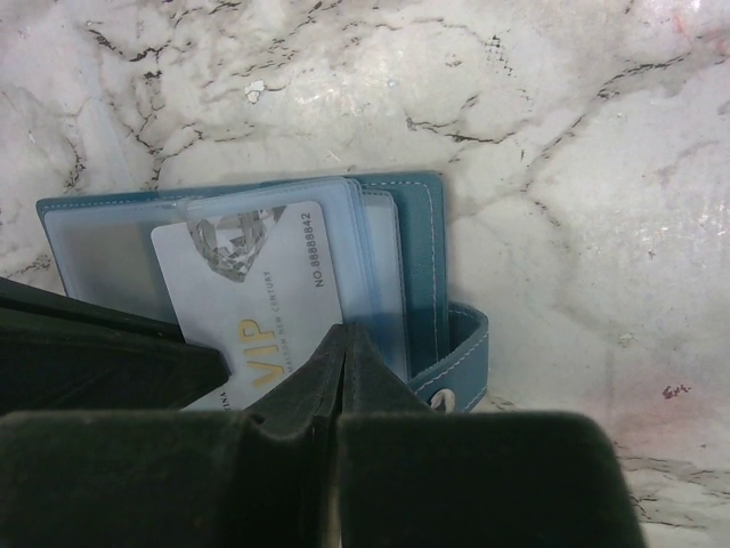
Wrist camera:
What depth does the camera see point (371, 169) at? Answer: 13.6 cm
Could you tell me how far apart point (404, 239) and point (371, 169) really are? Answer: 2.4 cm
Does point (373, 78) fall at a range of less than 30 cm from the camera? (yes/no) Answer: yes
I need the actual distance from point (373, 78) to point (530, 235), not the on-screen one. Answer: 6.4 cm
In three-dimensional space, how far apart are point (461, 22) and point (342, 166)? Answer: 5.1 cm
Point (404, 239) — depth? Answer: 13.4 cm
